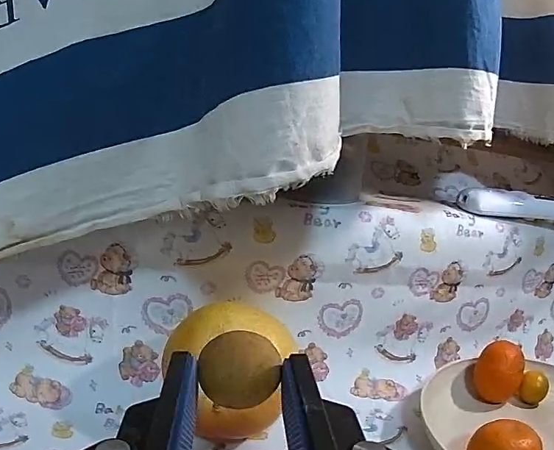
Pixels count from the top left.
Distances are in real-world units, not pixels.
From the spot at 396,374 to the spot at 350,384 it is 4.4 cm.
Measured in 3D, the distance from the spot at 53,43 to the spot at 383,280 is 28.6 cm.
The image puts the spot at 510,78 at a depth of 38.5 cm.
